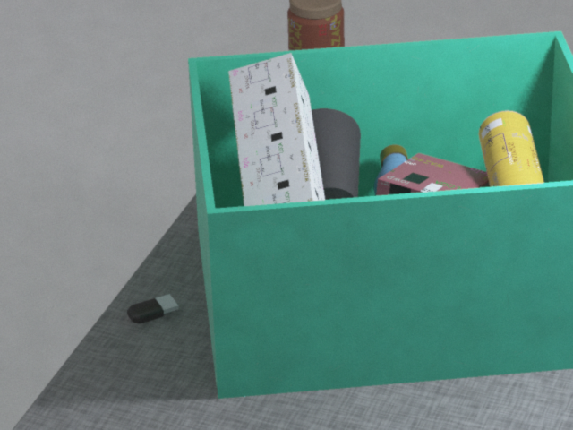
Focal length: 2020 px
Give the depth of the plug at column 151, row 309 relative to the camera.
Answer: 2.11 meters, roughly.
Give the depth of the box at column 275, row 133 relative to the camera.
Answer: 1.99 meters, roughly.
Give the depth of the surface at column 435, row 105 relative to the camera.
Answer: 2.18 meters, roughly.
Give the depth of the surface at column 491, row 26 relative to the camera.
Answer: 4.26 meters, roughly.
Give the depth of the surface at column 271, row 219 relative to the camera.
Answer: 1.89 meters, roughly.
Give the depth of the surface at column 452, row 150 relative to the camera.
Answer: 2.21 meters, roughly.
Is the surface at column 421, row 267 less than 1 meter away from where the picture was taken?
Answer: No.
